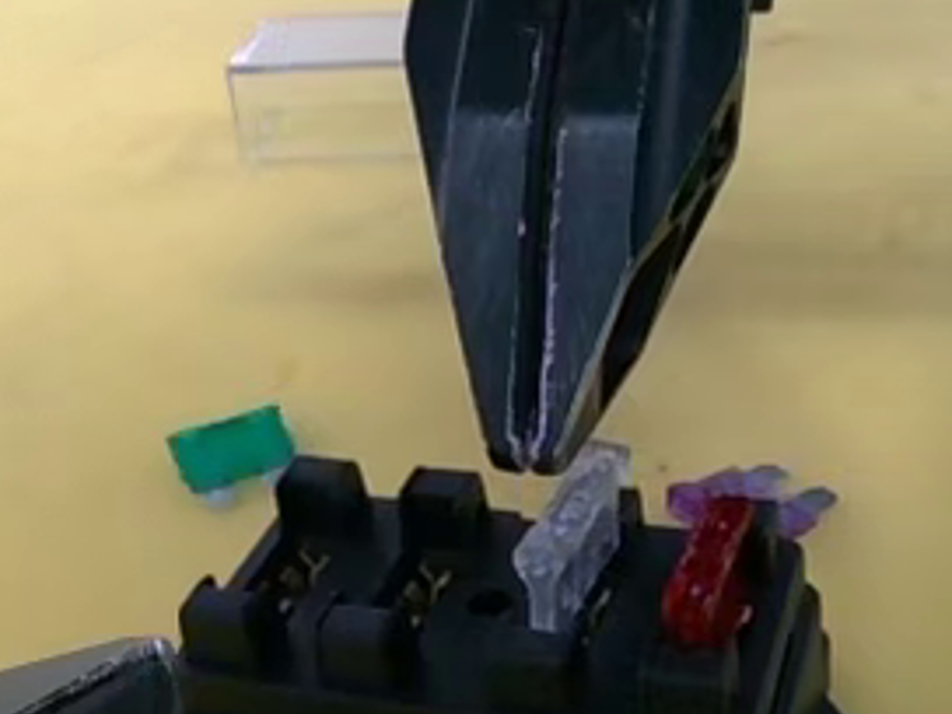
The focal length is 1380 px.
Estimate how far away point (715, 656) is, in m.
0.125
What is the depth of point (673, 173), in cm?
13.0
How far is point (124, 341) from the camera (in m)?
0.251
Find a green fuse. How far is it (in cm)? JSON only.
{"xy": [246, 446], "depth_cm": 21.4}
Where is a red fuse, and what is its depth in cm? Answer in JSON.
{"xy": [705, 596], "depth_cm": 12.7}
